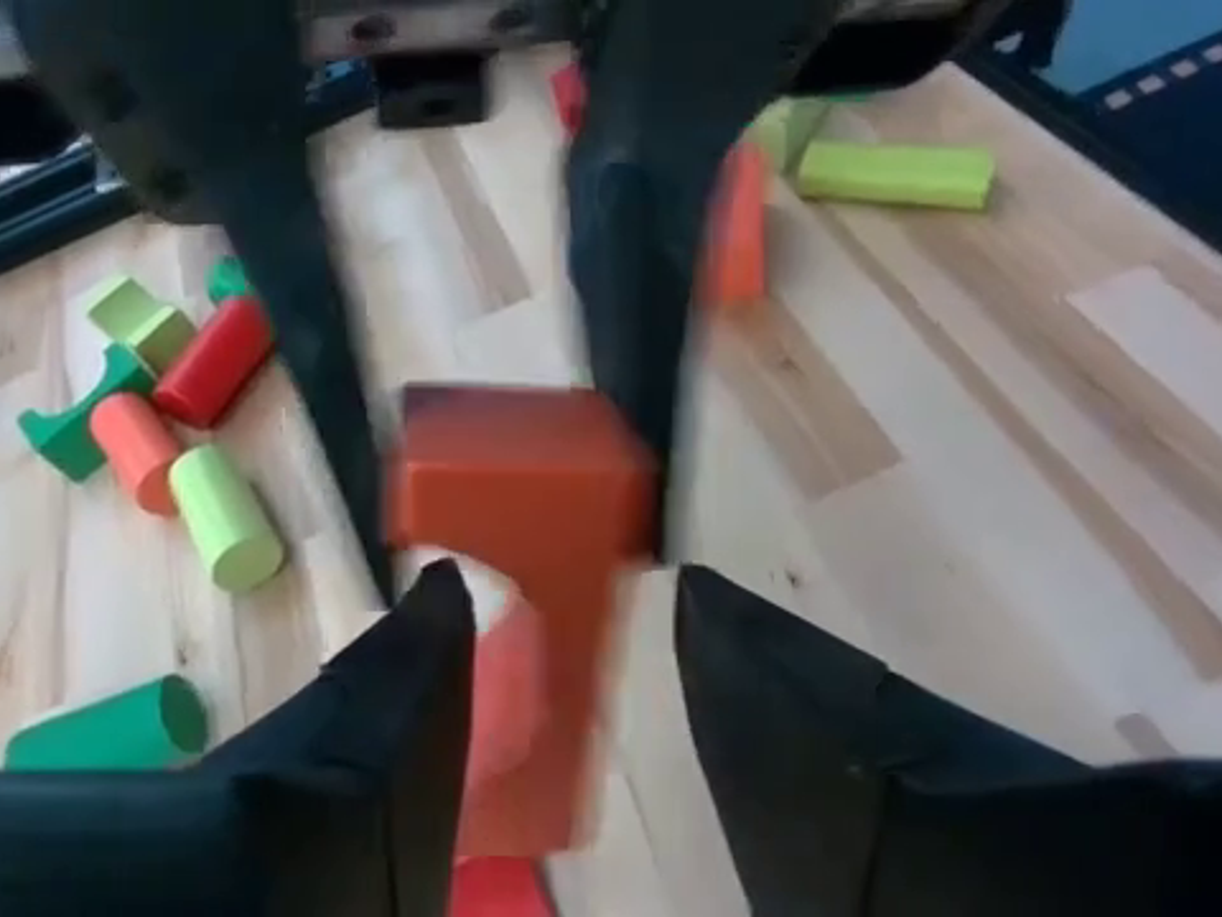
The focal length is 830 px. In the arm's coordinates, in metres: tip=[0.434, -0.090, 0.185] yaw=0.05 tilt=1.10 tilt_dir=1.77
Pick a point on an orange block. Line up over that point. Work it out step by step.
Orange block: pixel (520, 485)
Going straight down, the gripper lands at: (573, 610)
Error right in the image ~ -0.001 m
Error up in the image ~ 0.005 m
Image right, in the arm's axes = (cos(yaw), sin(yaw)) = (cos(0.05), sin(0.05)) = (0.999, 0.050)
Image up, in the arm's axes = (-sin(yaw), cos(yaw)) = (-0.050, 0.999)
Move = error right * image right + error up * image up = -0.001 * (0.999, 0.050) + 0.005 * (-0.050, 0.999) = (-0.001, 0.005) m
Goal = tip + move = (0.434, -0.090) + (-0.001, 0.005) = (0.433, -0.085) m
Length of the move = sqrt((-0.001)**2 + 0.005**2) = 0.005 m
Lined up before moving (within 0.02 m)? 0.005 < 0.02, so yes
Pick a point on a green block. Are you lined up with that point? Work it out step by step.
Green block: pixel (927, 177)
Going straight down, the gripper lands at: (573, 610)
Error right in the image ~ 0.138 m
Error up in the image ~ 0.256 m
Image right, in the arm's axes = (cos(yaw), sin(yaw)) = (cos(0.05), sin(0.05)) = (0.999, 0.050)
Image up, in the arm's axes = (-sin(yaw), cos(yaw)) = (-0.050, 0.999)
Move = error right * image right + error up * image up = 0.138 * (0.999, 0.050) + 0.256 * (-0.050, 0.999) = (0.125, 0.263) m
Goal = tip + move = (0.434, -0.090) + (0.125, 0.263) = (0.559, 0.173) m
Length of the move = sqrt(0.125**2 + 0.263**2) = 0.291 m
Lined up (within 0.02 m)? 0.291 >= 0.02, so no
